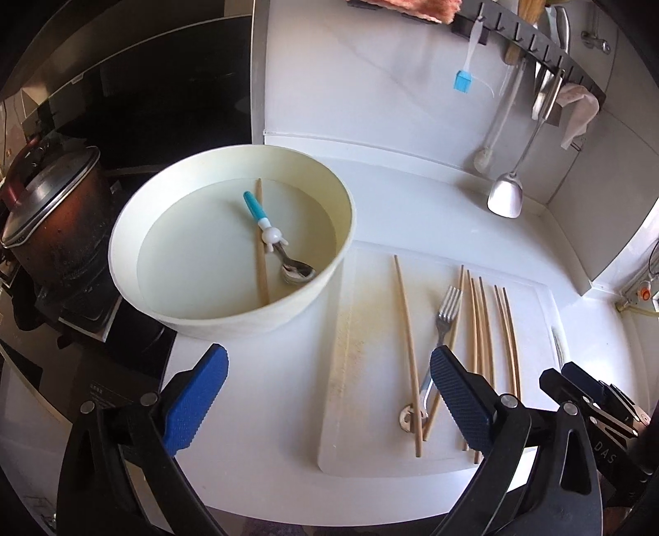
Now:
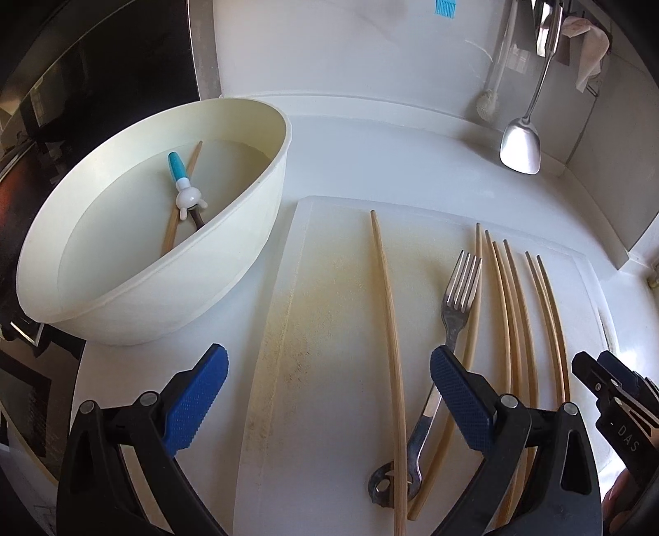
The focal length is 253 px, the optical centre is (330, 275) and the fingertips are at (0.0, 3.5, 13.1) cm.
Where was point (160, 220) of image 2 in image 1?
[245, 248]
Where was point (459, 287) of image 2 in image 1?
[447, 308]
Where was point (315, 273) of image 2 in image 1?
[363, 296]
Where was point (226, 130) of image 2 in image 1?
[284, 175]
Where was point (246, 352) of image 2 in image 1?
[321, 342]
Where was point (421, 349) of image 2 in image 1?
[423, 342]
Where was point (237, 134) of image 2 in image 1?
[294, 180]
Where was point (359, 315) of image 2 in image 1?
[390, 323]
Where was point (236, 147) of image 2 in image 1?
[293, 191]
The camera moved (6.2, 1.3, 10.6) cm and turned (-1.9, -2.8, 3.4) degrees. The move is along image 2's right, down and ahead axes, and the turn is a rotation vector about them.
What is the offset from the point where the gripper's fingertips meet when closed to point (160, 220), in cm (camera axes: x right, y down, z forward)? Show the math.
Match in image 1: (245, 248)
Lens distortion: too large to triangulate
Depth ≈ 18.0 cm
Right of the camera ≈ -14.9 cm
Down from the camera ≈ -4.8 cm
Offset = (right, down, depth) - fingertips = (-14.9, -4.8, 18.0) - (0.0, 3.5, 13.1) = (-14.9, -8.3, 4.9) cm
Between the fingers? no
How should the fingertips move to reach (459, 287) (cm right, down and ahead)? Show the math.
Match in image 1: (447, 308)
Lens distortion: small
Without the rotation = (447, 308) rotated by (1.9, 2.8, -3.4) degrees = (463, 293)
Disparity in y = 293 - 287 = 6 px, too small to triangulate
Depth ≈ 16.2 cm
Right of the camera ≈ 9.1 cm
Down from the camera ≈ 0.9 cm
Offset = (right, down, depth) - fingertips = (9.1, 0.9, 16.2) - (0.0, 3.5, 13.1) = (9.1, -2.6, 3.1) cm
Between the fingers? no
